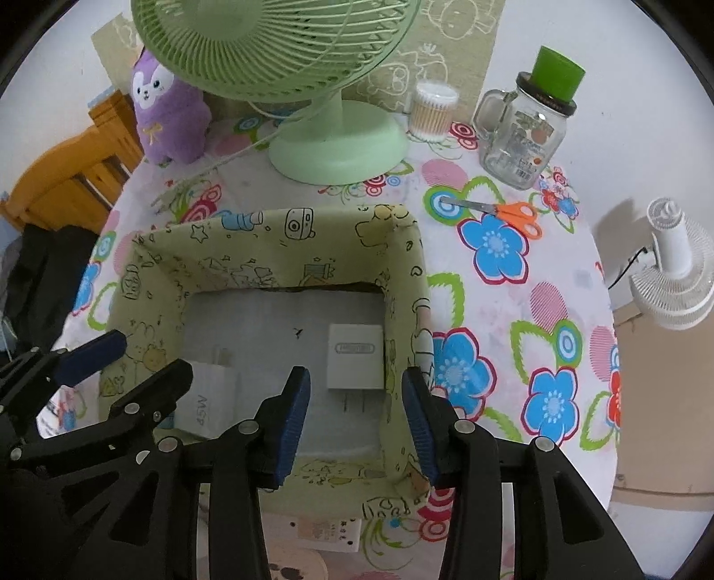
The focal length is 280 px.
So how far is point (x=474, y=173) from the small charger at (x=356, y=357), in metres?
~0.270 metres
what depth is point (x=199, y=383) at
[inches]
It's roughly 6.8 inches from the lens.
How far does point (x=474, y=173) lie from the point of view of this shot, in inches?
Roughly 11.4 inches.
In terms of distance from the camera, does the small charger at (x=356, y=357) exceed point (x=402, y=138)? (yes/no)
No
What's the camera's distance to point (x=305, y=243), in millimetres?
Approximately 160 millimetres.
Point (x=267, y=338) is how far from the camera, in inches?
Close to 8.5 inches.
